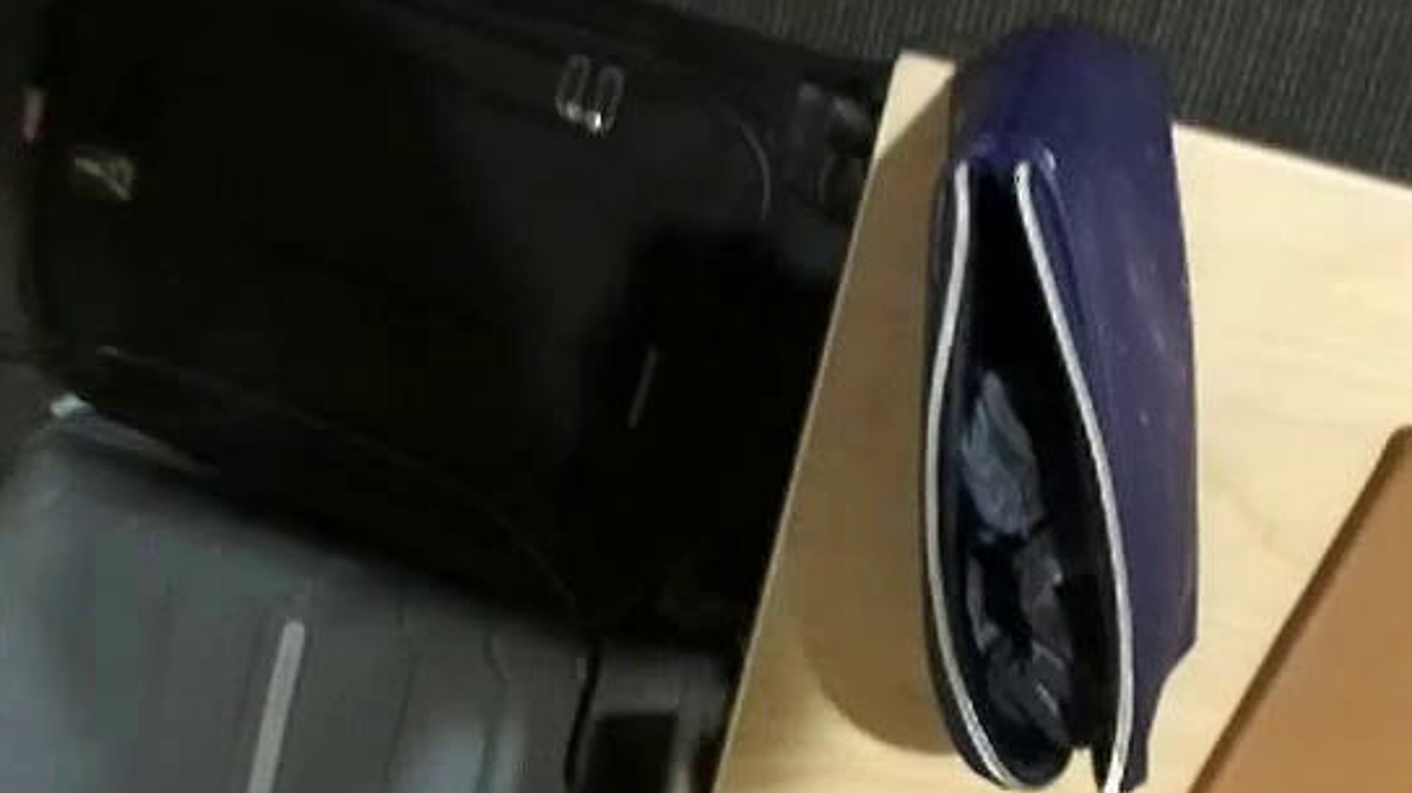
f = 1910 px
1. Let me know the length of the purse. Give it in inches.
7.5
